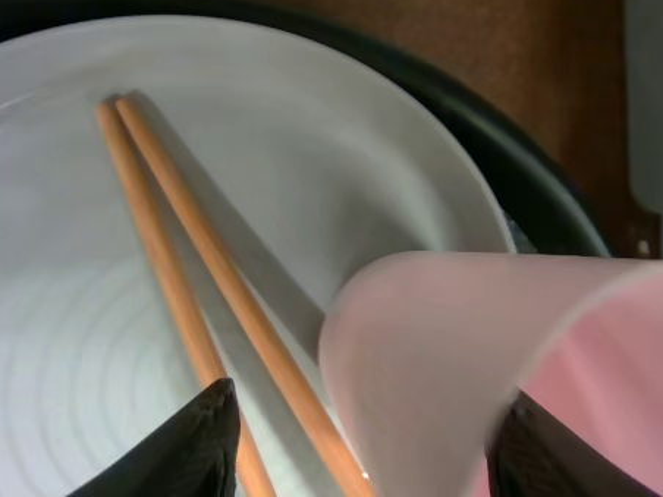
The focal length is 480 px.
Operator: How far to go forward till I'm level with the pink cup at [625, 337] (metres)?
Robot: Looks like 0.010 metres.
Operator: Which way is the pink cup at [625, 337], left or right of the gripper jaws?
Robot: Right, as far as I can tell.
